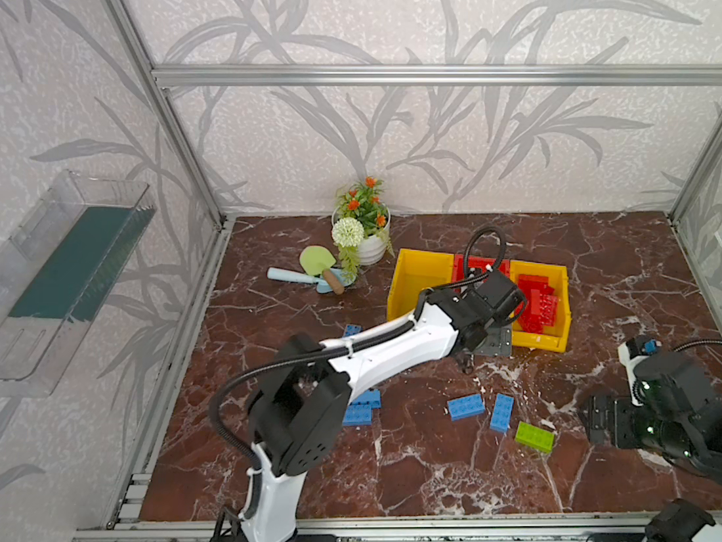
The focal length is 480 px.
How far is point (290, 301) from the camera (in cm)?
107.2
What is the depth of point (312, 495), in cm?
81.8
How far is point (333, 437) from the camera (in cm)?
51.3
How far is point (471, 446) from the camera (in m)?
0.867
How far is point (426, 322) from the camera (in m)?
0.602
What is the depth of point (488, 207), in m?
1.259
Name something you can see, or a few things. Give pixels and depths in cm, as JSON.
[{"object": "blue brick upright", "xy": [499, 421], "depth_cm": 88.1}, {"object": "green brick", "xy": [529, 433], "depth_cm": 86.6}, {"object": "potted plant orange flowers", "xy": [361, 226], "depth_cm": 101.1}, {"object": "green toy shovel", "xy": [314, 261], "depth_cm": 113.6}]
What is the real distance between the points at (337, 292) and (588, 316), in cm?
54.5
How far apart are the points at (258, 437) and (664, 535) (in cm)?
55.2
